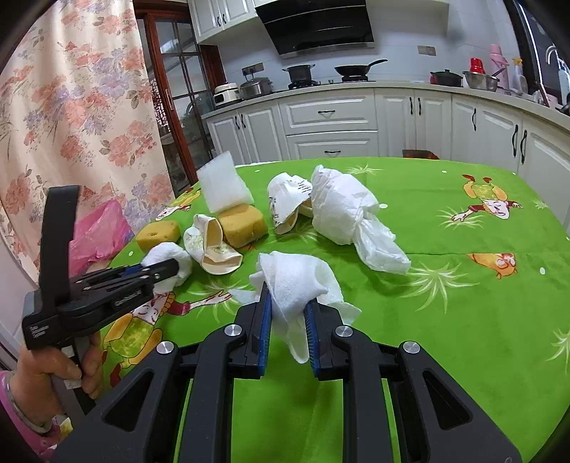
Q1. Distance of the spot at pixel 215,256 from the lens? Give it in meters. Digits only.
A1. 0.22

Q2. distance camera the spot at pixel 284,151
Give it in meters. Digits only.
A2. 1.75

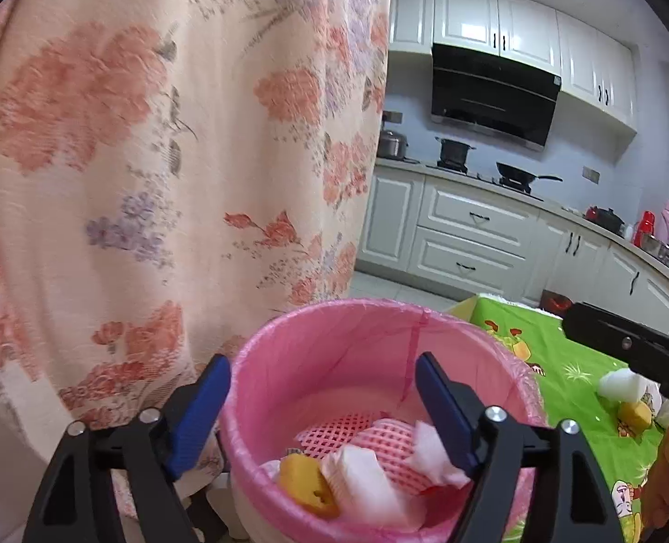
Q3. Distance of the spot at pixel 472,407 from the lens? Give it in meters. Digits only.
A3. 0.08

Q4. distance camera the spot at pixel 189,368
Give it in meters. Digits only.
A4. 0.21

